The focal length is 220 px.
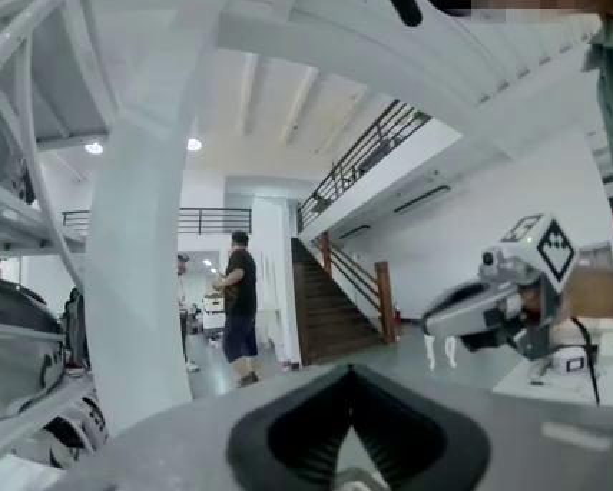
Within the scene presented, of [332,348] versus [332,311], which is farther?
[332,311]

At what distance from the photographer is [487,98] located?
5.057ft

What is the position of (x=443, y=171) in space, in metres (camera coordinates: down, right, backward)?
(-1.272, 2.193, -3.032)

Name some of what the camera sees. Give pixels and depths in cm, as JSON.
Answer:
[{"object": "white pillar", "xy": [153, 254], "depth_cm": 55.5}]

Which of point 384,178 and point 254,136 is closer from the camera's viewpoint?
point 384,178

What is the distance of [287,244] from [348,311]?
1.844 meters

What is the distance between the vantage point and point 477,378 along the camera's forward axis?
1400 millimetres

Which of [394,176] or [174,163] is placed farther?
[394,176]

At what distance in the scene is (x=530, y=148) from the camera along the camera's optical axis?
192.7 centimetres

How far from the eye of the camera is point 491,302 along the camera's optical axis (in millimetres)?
158

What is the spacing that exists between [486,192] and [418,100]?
2.219 metres

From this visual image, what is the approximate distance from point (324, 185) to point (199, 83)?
5.971 metres

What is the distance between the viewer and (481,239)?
9.110 feet

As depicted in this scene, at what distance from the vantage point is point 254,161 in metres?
6.857

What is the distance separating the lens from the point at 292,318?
2.677 metres

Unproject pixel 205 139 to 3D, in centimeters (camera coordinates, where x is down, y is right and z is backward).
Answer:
(-337.6, -327.3, -645.8)

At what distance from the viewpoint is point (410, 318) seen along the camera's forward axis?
4271mm

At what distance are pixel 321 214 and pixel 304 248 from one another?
1.204 meters
